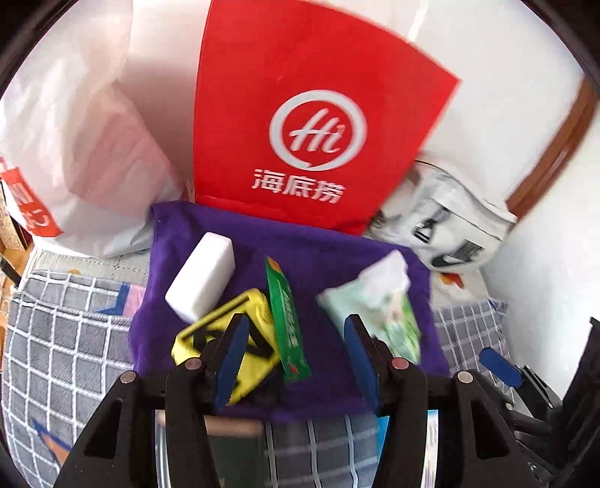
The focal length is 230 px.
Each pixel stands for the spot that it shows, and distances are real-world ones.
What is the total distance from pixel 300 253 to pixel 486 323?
43.9cm

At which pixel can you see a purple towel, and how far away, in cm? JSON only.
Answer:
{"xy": [300, 240], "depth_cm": 28.6}

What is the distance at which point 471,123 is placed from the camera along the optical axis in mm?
272

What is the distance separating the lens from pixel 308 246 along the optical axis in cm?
29.2

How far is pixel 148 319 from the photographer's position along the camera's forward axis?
0.558ft

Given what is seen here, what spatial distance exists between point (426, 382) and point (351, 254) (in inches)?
9.93

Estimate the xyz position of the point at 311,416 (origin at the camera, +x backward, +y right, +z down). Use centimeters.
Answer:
(-17.0, 1.3, 13.7)

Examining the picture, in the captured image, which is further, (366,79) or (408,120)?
(408,120)

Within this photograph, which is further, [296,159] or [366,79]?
[296,159]

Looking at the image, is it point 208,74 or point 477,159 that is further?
point 477,159

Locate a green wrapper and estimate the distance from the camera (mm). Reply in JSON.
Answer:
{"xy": [287, 319], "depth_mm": 216}

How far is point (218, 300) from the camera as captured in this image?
0.717 ft

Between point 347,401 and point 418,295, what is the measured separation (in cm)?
18.5

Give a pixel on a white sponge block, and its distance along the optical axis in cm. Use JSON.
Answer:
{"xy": [200, 279], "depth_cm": 18.8}

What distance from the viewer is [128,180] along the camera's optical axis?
0.160 m

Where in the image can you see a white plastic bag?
(75,150)

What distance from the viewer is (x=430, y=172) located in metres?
0.254

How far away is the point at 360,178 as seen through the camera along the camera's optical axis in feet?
0.764

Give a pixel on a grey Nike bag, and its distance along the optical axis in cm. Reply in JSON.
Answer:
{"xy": [442, 225], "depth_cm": 29.7}

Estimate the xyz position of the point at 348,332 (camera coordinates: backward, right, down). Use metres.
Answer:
(-0.109, 0.026, 0.036)

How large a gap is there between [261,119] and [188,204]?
13.1cm

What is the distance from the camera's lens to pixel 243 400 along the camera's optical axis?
168 millimetres

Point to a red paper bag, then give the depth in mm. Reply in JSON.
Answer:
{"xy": [300, 112], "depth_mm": 167}
